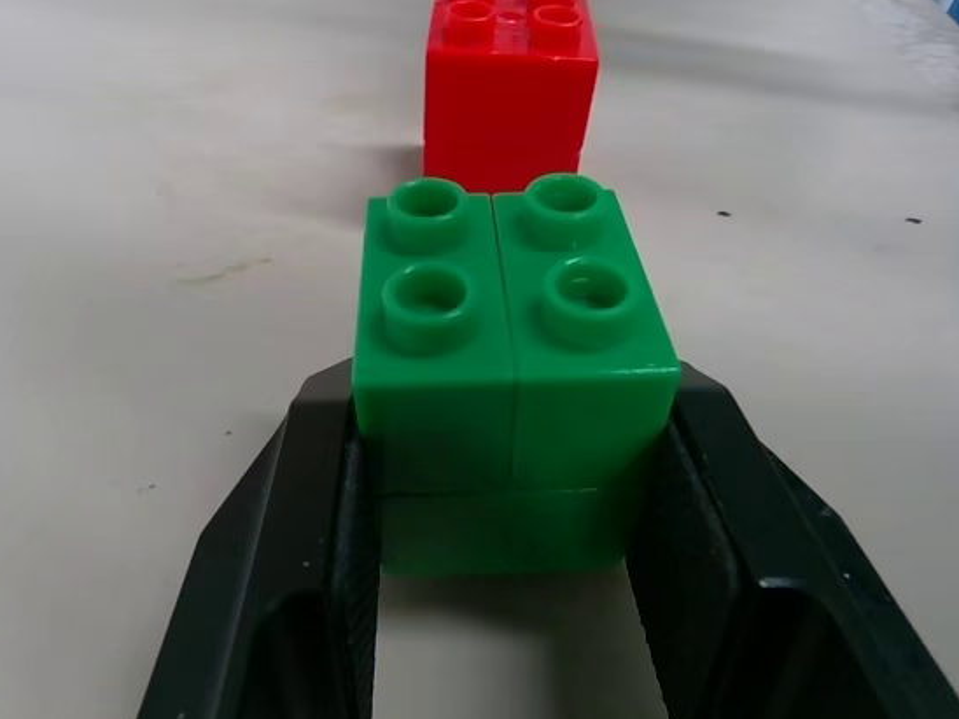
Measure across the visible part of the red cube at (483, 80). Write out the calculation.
Actual span ~ 3.1 cm
Opposite edges: (424, 77), (593, 88)
Span in the image = sqrt((593 - 424)**2 + (88 - 77)**2) = 169 px
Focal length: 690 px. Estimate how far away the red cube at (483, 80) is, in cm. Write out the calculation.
Depth = focal length * actual span / span in the image = 690 * 3.1 / 169 = 12.7 cm
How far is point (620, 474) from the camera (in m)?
0.077
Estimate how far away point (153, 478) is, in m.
0.102
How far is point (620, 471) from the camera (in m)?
0.076
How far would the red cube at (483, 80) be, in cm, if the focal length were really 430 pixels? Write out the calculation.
Depth = focal length * actual span / span in the image = 430 * 3.1 / 169 = 7.9 cm
